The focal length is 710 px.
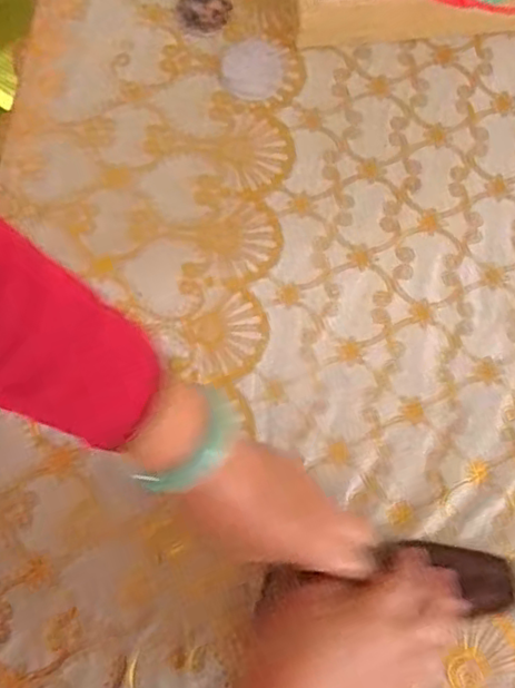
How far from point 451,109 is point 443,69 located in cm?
3.6

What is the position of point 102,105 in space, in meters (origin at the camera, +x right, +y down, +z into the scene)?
(-0.121, -0.186, 0.544)

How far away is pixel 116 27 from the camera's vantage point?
0.563 meters

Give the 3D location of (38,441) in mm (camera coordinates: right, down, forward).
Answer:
(-151, 67, 480)

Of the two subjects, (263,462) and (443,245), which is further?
(443,245)

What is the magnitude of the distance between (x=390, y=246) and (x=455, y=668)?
291 mm

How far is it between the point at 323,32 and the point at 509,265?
0.752 ft

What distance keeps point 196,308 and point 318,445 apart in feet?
0.426

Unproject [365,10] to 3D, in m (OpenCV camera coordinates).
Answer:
(0.080, -0.250, 0.533)

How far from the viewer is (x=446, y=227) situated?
1.758 feet

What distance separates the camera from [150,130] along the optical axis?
21.37 inches

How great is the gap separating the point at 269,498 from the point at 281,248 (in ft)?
0.671

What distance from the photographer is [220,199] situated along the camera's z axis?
0.528 meters

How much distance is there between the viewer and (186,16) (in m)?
0.572

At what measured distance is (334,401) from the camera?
49.9 centimetres

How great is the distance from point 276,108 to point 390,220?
12.5 cm

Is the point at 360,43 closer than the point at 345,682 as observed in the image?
No

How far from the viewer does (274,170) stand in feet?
1.765

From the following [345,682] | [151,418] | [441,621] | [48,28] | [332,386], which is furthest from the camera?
[48,28]

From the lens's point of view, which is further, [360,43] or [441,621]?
[360,43]

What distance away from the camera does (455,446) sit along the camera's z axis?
0.495m

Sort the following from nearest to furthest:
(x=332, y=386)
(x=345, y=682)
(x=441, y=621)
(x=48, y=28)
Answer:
1. (x=345, y=682)
2. (x=441, y=621)
3. (x=332, y=386)
4. (x=48, y=28)

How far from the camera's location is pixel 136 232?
1.701ft
